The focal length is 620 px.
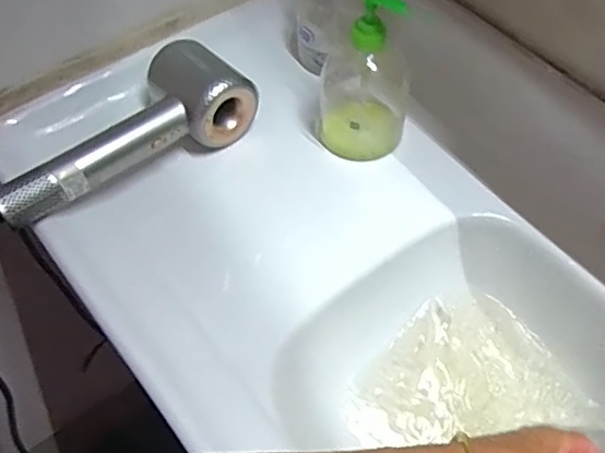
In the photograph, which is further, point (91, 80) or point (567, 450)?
point (91, 80)

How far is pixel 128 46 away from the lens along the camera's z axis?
0.67m

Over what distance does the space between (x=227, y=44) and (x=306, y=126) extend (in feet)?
0.43

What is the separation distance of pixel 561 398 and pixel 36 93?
1.956 ft

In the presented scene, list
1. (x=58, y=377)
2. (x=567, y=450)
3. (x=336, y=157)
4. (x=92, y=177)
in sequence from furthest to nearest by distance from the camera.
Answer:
(x=58, y=377), (x=336, y=157), (x=92, y=177), (x=567, y=450)

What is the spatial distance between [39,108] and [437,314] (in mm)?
442

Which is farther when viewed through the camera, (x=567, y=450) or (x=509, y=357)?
(x=509, y=357)

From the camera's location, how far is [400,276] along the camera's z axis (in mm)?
585

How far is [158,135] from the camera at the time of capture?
0.59 m

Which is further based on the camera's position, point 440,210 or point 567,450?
point 440,210

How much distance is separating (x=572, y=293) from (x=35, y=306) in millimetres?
728

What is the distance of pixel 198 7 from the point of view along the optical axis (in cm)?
69.2

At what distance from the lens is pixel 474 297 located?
624mm

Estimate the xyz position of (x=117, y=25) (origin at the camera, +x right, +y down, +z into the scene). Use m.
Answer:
(-0.185, -0.202, 0.652)

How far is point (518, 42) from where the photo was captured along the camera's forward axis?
62.7 centimetres

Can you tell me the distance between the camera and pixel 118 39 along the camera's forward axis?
0.66 metres

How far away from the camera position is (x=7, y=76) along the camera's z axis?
2.022ft

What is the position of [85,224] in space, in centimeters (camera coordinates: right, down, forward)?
(-19.3, -0.1, 57.3)

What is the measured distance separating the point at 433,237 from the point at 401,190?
0.06m

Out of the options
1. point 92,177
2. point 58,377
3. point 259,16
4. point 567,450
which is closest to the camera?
point 567,450

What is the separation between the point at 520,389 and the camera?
58.2cm

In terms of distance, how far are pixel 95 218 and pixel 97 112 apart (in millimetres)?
124

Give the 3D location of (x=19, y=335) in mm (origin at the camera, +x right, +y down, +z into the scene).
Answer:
(-396, 155, 894)
